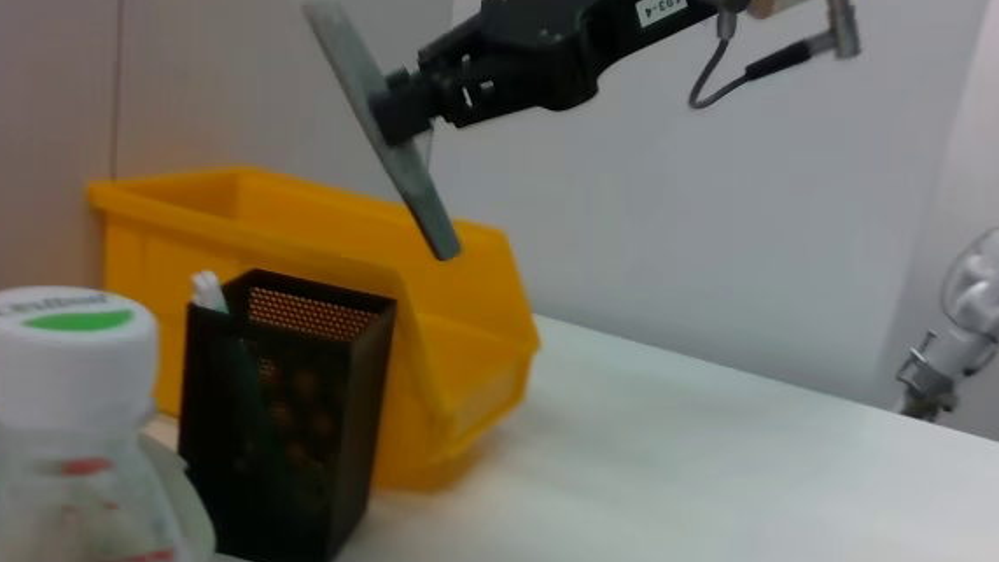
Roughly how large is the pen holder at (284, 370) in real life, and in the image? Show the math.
Actual span ≈ 13.0 cm
Opposite edges: (256, 560), (297, 278)
Span in the image = √((297 - 256)² + (560 - 278)²) = 285 px
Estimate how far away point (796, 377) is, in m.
0.880
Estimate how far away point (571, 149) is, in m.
0.887
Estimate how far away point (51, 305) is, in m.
0.192
